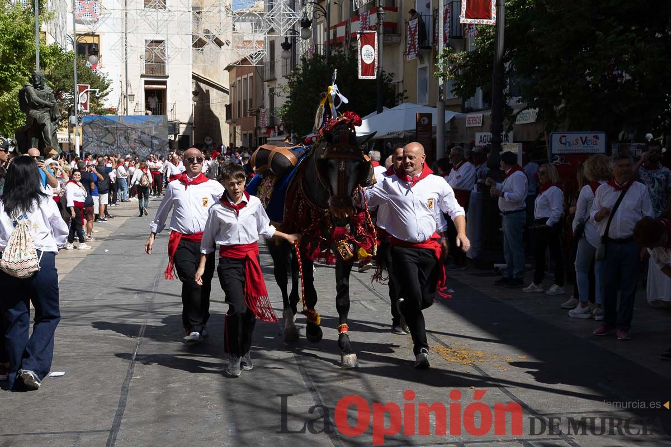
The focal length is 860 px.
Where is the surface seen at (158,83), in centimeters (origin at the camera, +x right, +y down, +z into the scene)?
(-1381, -1093, 6700)

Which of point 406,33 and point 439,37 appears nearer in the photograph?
point 439,37

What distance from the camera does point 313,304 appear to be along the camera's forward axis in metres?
8.30

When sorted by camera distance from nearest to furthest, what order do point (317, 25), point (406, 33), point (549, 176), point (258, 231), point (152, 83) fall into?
1. point (258, 231)
2. point (549, 176)
3. point (406, 33)
4. point (317, 25)
5. point (152, 83)

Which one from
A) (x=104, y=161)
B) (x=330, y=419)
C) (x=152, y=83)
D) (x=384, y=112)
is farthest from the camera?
(x=152, y=83)

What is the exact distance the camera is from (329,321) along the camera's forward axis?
31.6ft

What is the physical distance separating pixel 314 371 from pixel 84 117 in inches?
1392

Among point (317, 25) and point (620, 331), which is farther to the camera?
point (317, 25)

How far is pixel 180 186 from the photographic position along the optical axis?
8.55 m

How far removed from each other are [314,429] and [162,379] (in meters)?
1.85

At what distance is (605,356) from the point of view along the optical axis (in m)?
7.74

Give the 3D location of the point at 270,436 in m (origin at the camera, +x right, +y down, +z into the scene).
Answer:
(-0.42, 1.38, 5.56)

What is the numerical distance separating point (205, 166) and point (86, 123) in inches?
314

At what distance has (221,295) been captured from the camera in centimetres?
1141

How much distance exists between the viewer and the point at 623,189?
842 cm

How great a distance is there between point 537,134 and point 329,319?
14226 mm

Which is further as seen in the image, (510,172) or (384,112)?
(384,112)

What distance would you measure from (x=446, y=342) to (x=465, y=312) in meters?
1.77

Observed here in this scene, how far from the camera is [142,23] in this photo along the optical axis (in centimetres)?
5872

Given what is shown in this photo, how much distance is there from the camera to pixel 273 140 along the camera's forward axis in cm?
1836

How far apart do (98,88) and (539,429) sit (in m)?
53.7

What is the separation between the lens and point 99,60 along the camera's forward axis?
62.6 meters

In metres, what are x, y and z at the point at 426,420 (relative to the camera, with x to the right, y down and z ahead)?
(0.63, 1.35, 5.88)
